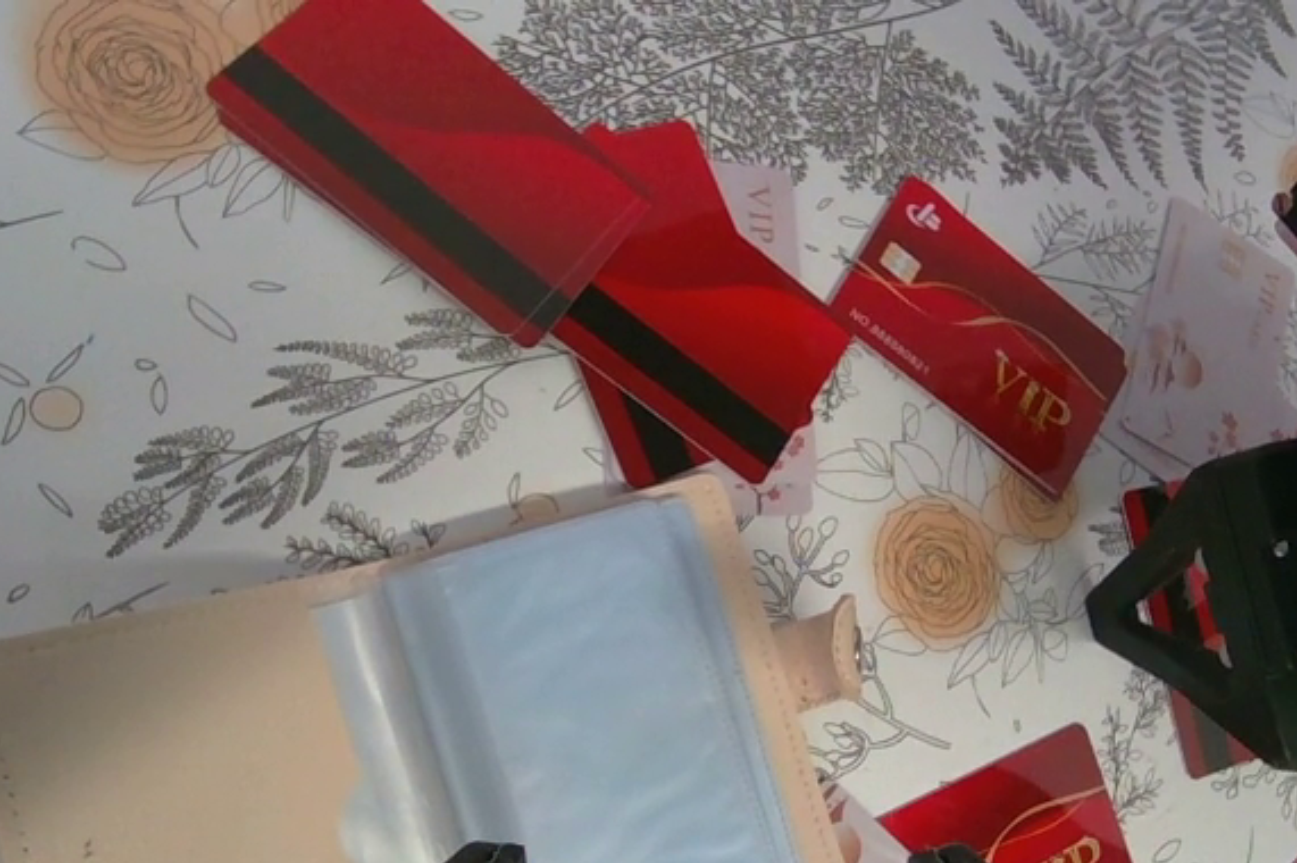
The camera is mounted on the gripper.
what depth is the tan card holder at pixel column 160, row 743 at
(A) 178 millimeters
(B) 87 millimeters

A

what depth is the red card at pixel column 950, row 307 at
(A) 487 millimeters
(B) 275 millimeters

B

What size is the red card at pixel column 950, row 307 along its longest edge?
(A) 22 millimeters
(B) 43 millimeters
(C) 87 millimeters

C

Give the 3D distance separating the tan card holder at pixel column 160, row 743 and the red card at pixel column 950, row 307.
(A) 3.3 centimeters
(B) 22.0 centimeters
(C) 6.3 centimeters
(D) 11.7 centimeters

B

